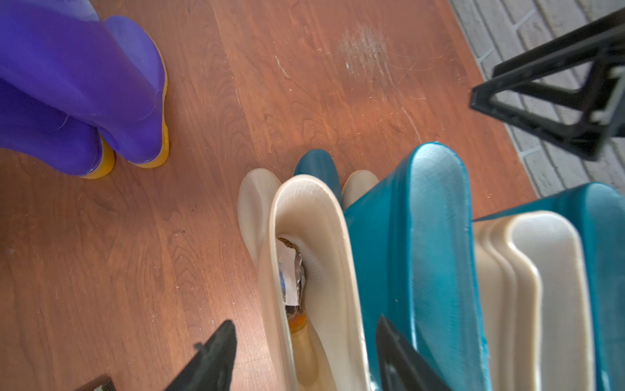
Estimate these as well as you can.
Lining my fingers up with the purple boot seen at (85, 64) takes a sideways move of 188 mm to the left.
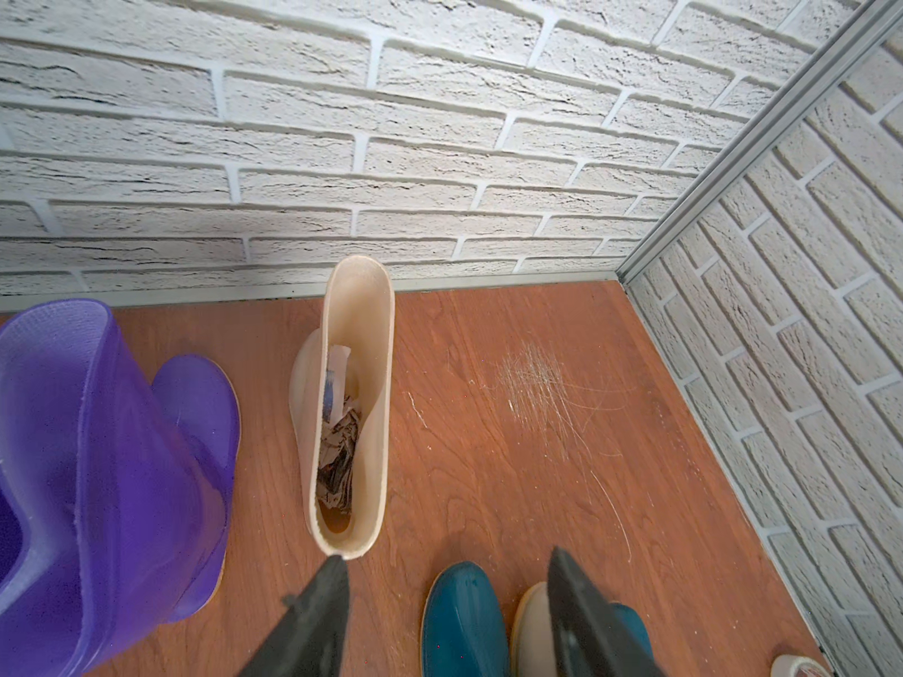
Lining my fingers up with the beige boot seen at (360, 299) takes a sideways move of 64 mm to the left.
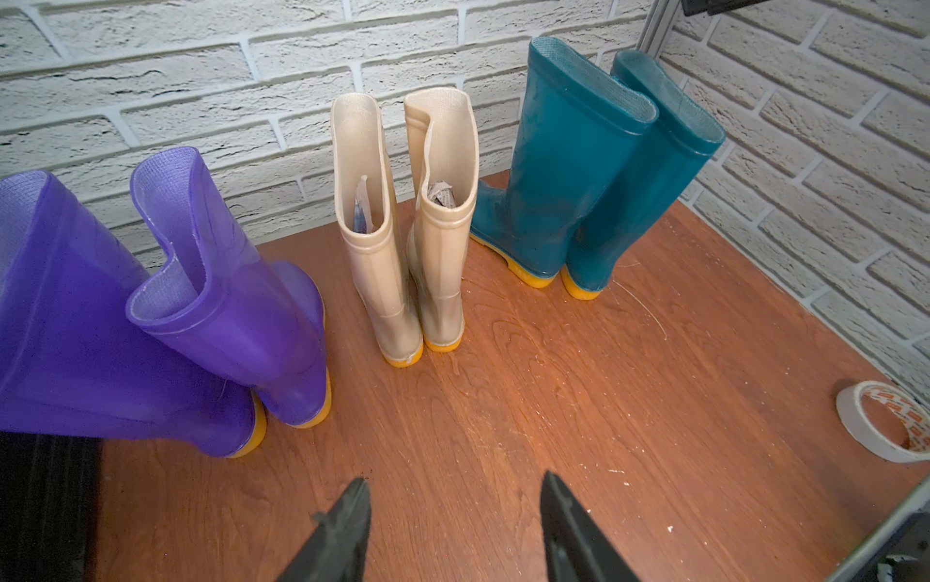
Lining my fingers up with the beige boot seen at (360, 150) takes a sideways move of 92 mm to the left.
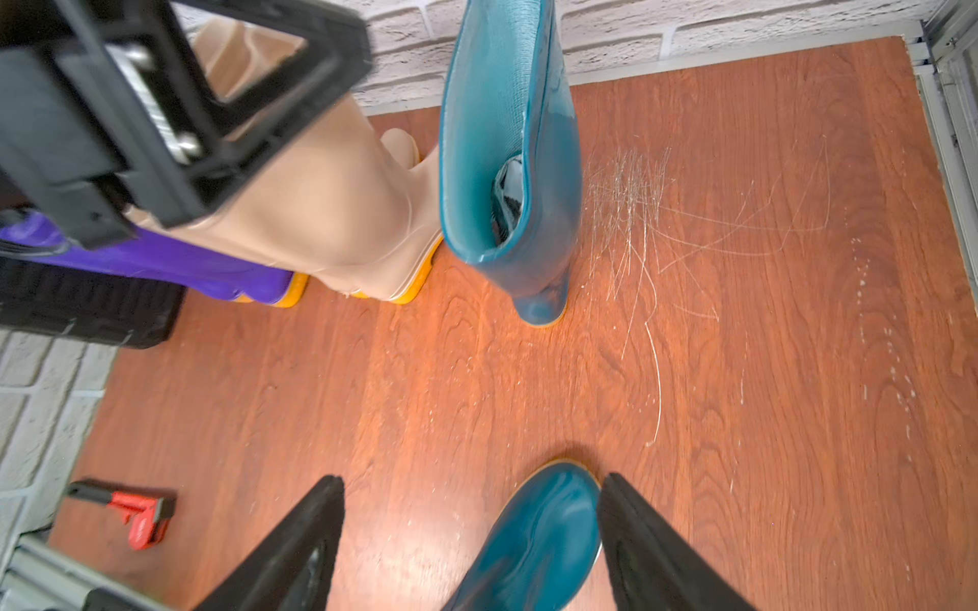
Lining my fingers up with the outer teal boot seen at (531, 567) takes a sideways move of 52 mm to the right.
